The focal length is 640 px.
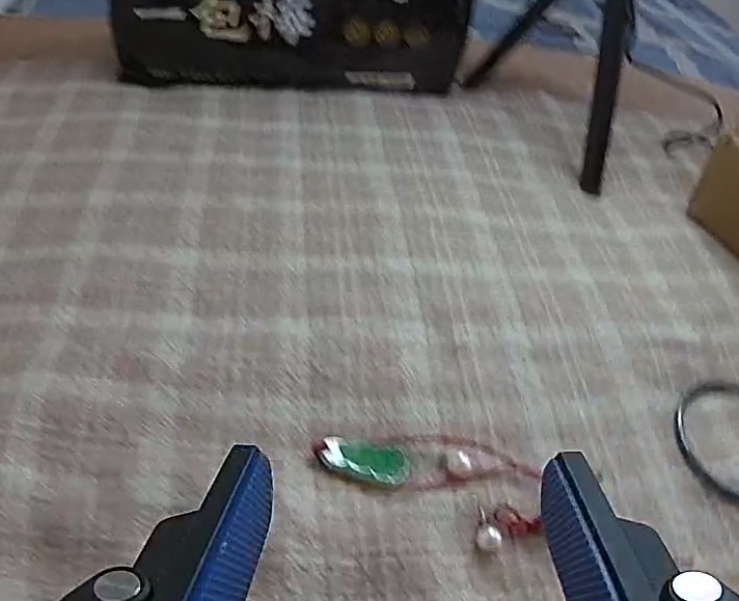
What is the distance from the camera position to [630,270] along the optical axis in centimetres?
32.4

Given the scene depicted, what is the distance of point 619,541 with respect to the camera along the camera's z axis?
0.276 feet

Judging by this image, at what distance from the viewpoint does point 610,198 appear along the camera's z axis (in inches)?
14.65

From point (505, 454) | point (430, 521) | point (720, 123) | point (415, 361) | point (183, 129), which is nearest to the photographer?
point (430, 521)

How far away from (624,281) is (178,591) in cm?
28.9

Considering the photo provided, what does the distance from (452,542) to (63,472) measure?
5.27 inches

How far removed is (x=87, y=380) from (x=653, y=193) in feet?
1.15

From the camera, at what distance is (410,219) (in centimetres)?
32.1

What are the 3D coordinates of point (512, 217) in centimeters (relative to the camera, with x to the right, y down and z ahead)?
(7.7, -4.5, 34.0)

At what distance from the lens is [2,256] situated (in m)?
0.26

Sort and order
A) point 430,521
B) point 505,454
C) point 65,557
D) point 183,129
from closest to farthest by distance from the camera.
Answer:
point 65,557
point 430,521
point 505,454
point 183,129

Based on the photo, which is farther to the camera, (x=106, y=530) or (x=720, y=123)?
(x=720, y=123)

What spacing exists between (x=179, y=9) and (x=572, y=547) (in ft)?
1.22

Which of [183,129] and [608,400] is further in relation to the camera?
[183,129]

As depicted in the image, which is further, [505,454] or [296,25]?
[296,25]

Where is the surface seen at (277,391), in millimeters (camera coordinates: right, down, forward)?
(-34, 34, 237)

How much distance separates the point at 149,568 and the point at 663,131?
1.606 ft

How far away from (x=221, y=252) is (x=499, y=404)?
5.47 inches

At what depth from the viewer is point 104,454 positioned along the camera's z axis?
0.20 metres

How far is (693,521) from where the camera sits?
217mm

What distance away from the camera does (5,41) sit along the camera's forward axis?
0.40 meters

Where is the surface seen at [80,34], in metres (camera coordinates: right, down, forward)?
(-0.221, -0.200, 0.421)

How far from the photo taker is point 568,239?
0.34 meters
